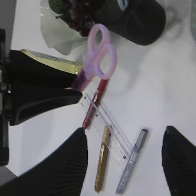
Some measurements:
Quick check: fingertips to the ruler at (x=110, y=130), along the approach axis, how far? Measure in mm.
233 millimetres more.

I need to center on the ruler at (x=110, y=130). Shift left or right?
Left for the ruler at (x=110, y=130).

